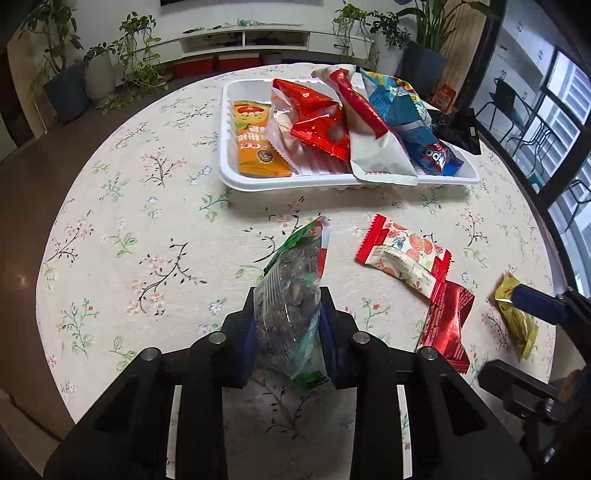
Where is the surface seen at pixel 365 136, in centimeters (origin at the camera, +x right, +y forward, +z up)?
(6.3, 16.8, 8.3)

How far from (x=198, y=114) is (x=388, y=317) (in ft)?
0.964

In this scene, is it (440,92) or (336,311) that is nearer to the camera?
(336,311)

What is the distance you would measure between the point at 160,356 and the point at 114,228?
5.54 inches

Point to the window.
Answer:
[565,111]

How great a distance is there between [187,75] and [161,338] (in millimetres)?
2087

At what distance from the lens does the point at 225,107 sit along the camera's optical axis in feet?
0.635

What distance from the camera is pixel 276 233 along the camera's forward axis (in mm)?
161

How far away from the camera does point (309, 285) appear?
0.293ft

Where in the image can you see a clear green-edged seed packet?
(296, 292)

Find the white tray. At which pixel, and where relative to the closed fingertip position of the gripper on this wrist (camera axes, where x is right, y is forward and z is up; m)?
[227,148], offset (-0.045, 0.027, 0.101)

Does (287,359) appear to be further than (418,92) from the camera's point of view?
No

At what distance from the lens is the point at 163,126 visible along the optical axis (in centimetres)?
22.7

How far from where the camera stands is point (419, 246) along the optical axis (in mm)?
144

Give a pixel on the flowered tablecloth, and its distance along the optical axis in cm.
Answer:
(122, 207), 16.1 cm

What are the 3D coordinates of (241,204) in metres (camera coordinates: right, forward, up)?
(-0.036, 0.171, 0.025)

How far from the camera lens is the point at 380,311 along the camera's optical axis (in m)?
0.136

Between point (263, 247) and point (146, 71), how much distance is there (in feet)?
6.288

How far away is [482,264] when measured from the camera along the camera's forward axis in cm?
16.2

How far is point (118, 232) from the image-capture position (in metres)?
0.148

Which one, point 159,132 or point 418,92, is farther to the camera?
point 418,92
